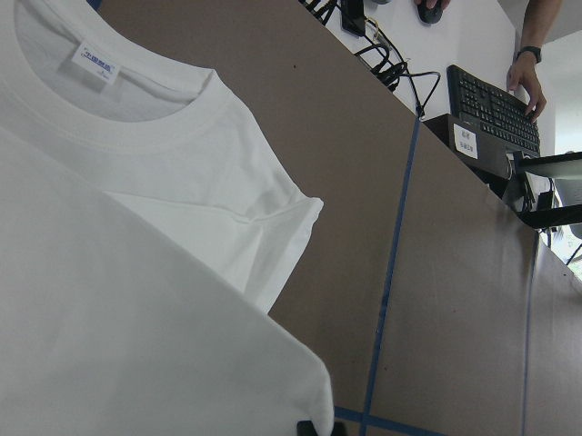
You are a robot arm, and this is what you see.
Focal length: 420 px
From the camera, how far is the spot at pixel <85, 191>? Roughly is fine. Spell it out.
two hundred ninety-five millimetres
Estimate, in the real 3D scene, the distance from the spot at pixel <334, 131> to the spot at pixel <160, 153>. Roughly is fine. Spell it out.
two hundred fifteen millimetres
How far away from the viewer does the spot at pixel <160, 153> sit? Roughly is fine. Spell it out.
three hundred thirty-eight millimetres
